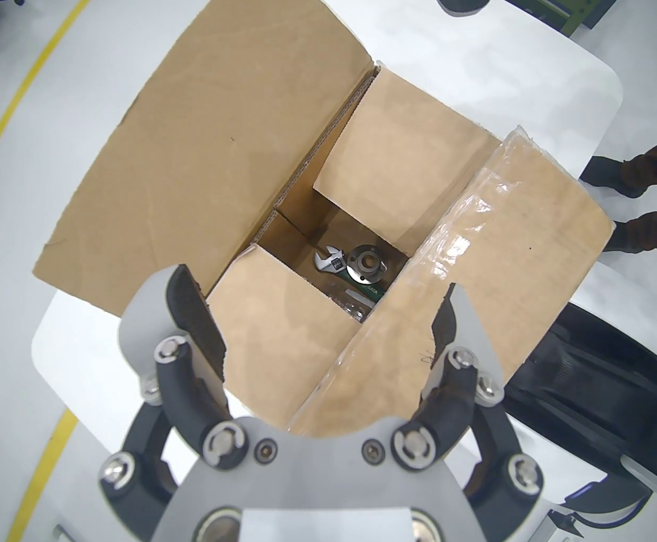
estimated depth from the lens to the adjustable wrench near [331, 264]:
360 mm.
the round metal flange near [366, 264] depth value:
352 mm.
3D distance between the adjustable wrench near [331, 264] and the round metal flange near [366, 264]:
48 mm.
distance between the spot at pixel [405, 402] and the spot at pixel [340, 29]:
305 mm.
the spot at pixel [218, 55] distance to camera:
171 mm.
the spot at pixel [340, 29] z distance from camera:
197 mm.
